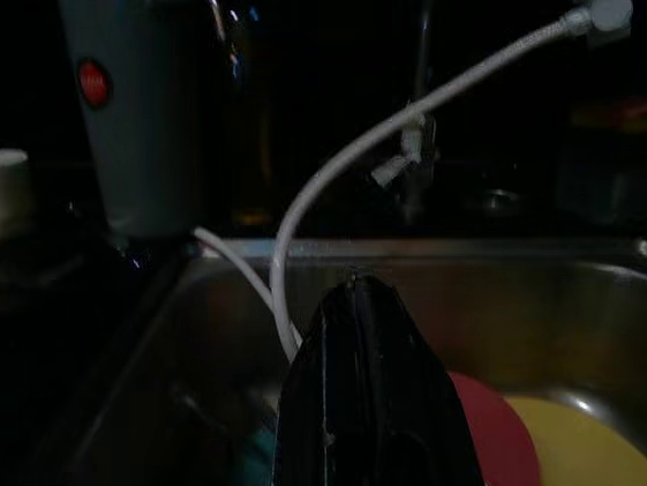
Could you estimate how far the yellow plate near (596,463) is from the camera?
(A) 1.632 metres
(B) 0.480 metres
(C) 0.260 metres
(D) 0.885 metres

(B)

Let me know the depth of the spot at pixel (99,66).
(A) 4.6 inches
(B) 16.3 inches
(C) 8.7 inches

(B)

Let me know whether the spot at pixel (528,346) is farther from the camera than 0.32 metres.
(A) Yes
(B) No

(A)

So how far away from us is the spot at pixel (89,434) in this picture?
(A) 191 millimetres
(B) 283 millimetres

(B)

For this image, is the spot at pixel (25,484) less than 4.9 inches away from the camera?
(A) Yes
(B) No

(B)

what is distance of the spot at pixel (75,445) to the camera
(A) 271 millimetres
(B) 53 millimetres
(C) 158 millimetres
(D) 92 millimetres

(A)

